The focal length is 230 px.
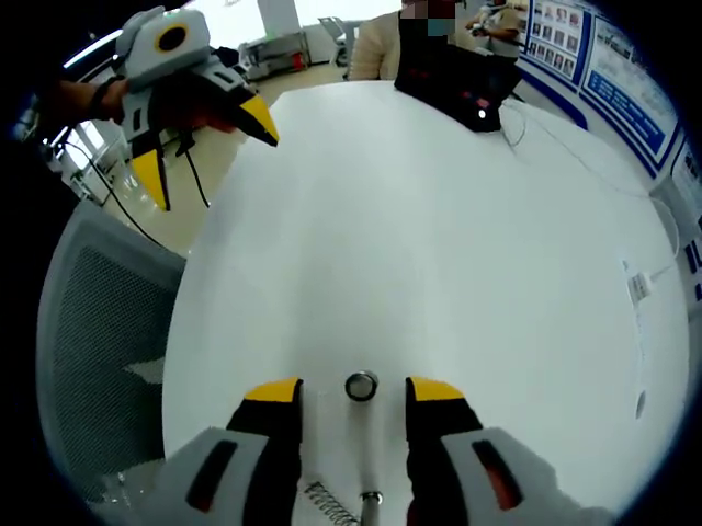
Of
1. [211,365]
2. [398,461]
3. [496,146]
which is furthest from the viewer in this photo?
[496,146]

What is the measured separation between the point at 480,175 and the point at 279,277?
0.817ft

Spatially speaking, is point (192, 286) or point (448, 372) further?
point (192, 286)

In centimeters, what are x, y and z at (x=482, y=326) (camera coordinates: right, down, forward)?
(9.9, 4.3, 15.8)

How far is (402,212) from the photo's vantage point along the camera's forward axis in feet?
0.692

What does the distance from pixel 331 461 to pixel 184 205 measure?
6.766ft

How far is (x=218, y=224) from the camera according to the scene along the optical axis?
0.230 m

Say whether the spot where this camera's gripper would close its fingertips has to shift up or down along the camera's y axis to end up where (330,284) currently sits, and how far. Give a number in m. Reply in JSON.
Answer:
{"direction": "up", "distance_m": 0.051}

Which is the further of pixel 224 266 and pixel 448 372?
pixel 224 266

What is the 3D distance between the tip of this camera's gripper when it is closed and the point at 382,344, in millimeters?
40

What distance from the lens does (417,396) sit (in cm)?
8.8

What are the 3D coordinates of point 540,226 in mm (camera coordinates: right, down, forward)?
(205, -50, 192)

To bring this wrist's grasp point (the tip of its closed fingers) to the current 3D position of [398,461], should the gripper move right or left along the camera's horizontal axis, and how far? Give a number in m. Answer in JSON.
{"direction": "right", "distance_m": 0.027}

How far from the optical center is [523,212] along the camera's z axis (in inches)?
7.94

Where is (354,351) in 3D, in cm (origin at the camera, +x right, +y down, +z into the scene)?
(0.0, 5.8, 16.0)

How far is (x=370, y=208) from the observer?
21.6cm

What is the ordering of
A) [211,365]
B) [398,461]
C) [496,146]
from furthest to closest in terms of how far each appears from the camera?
[496,146], [211,365], [398,461]

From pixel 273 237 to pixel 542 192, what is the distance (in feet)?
1.082

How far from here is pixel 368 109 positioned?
1.043ft

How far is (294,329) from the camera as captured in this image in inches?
6.74

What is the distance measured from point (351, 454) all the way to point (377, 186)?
24.2cm

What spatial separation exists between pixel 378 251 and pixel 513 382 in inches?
6.29

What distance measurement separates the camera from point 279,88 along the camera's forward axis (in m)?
2.343

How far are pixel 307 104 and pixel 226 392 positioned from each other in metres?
0.469

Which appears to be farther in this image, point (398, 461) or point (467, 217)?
point (467, 217)

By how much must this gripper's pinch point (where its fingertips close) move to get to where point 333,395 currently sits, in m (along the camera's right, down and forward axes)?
(-0.019, 0.026, 0.022)

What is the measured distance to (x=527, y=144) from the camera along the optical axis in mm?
262
